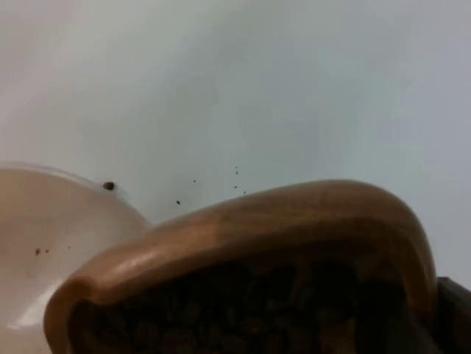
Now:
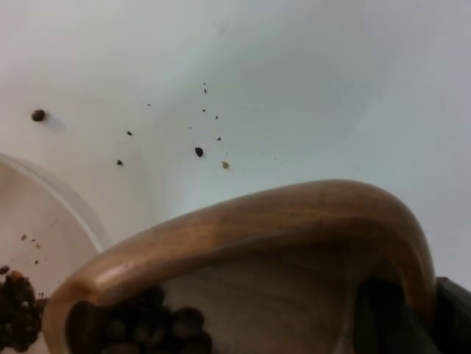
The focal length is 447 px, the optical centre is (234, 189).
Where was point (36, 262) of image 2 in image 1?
hidden
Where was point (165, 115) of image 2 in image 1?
[209, 188]
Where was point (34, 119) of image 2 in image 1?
[106, 188]
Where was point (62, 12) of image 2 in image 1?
[135, 109]
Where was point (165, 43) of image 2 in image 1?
[211, 136]
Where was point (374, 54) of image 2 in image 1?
[355, 153]
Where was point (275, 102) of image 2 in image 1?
[289, 182]
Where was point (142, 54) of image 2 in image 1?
[194, 143]
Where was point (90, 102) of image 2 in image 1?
[153, 175]
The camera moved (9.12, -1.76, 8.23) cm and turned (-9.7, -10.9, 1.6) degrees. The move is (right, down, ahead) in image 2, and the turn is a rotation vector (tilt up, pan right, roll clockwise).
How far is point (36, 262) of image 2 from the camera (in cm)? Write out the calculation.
Same point in image 1: hidden, so can't triangulate
Depth by eye ≈ 28.0 cm
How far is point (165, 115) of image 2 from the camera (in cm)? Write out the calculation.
Same point in image 1: (209, 188)
Lens distortion: small
Without the rotation = (209, 188) rotated by (9.7, 10.9, -1.6) degrees = (294, 111)
Parallax in x = 294 - 165 = 129 px
Pixels from centre = 294 - 234 = 60 px
Depth = (focal length * move right - pixels from centre * move ahead) / parallax = (447 * 9.12 - 60 * 8.23) / 129 = (4076.64 - 493.8) / 129 = 3582.84 / 129 = 27.8 cm
